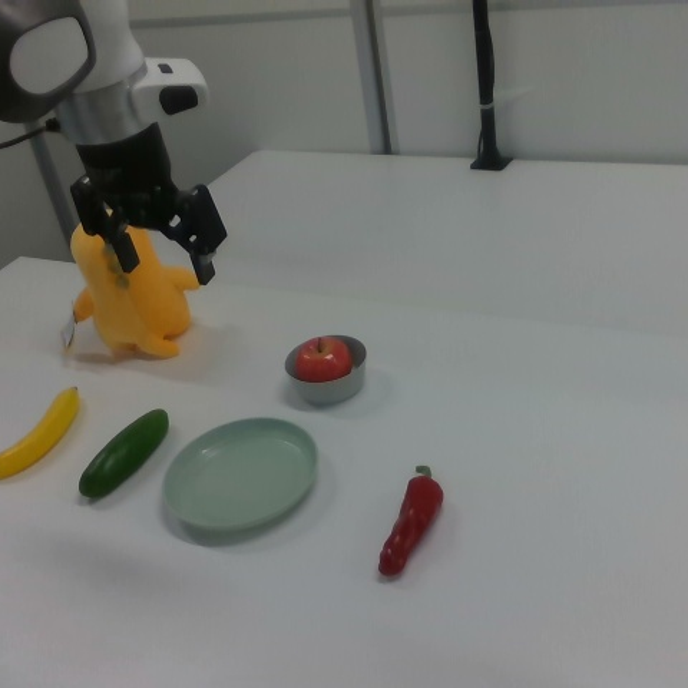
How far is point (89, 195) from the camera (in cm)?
84.1
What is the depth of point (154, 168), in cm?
77.8
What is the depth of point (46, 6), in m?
0.631
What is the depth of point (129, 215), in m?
0.829
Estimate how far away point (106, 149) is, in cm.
75.8
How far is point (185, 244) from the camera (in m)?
0.825
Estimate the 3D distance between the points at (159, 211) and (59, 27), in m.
0.207
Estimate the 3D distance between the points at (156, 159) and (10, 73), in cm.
17.8
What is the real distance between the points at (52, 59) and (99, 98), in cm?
7.6
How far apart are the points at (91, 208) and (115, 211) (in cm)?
4.2
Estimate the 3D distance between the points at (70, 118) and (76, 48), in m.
0.085
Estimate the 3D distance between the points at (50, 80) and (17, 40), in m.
0.037
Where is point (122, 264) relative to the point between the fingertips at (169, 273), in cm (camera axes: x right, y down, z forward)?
-4.9, -0.9, 0.2
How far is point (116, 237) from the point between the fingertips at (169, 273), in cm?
6.3
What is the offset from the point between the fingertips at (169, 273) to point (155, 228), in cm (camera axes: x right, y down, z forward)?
-0.1, -3.8, -5.5
